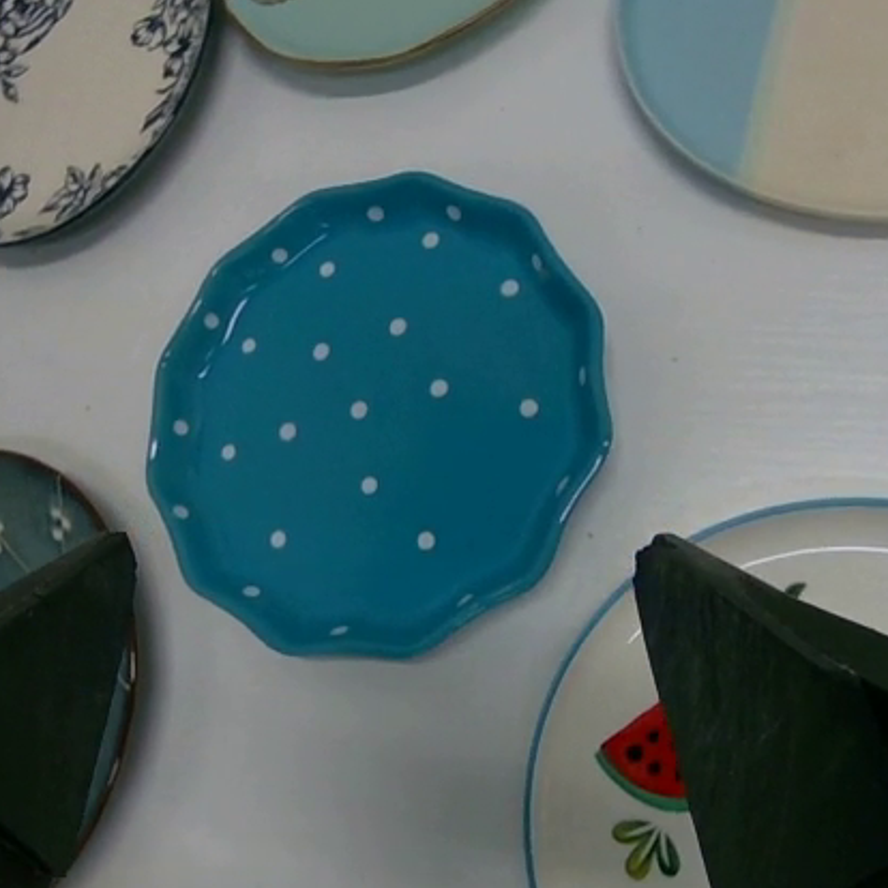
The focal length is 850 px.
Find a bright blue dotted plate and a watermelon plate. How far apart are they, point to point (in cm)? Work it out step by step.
Bright blue dotted plate: at (380, 410), depth ≈ 34.4 cm
Watermelon plate: at (644, 758), depth ≈ 27.6 cm
Difference across the image ≈ 14.5 cm
Depth difference = 34.4 - 27.6 = 6.8 cm
Distance = √(difference across the image² + depth difference²) = √(14.5² + 6.8²) = 16.0 cm
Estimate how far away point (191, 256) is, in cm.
41.2
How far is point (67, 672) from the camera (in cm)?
11.7
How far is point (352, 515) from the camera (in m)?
0.337
